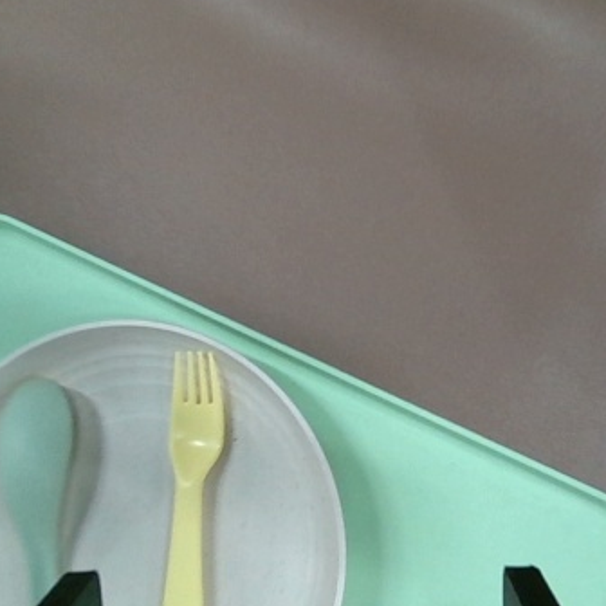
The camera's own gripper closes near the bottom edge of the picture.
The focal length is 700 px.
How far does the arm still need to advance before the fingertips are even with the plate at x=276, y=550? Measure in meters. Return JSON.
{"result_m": 0.142}
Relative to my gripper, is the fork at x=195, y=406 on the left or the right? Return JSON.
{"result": "left"}
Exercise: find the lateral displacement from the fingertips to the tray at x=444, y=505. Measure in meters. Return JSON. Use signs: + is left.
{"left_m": -0.053}
